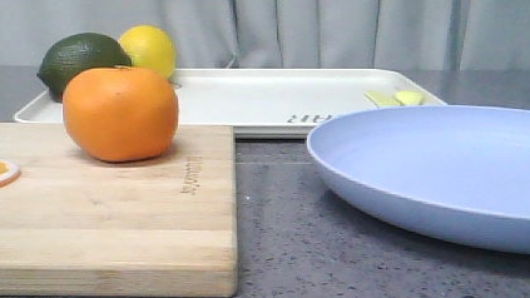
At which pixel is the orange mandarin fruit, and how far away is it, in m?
(109, 113), 0.367 m
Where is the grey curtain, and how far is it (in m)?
(219, 4), 0.794 m
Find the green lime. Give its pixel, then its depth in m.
(72, 54), 0.588 m
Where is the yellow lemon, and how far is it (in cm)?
(147, 46), 64.4 cm
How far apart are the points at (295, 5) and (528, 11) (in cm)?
31.3
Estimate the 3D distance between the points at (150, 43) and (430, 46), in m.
0.407
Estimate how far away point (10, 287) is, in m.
0.268
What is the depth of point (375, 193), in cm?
30.7
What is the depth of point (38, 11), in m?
0.829
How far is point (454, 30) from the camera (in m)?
0.836
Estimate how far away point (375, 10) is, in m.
0.802
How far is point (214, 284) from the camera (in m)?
0.268
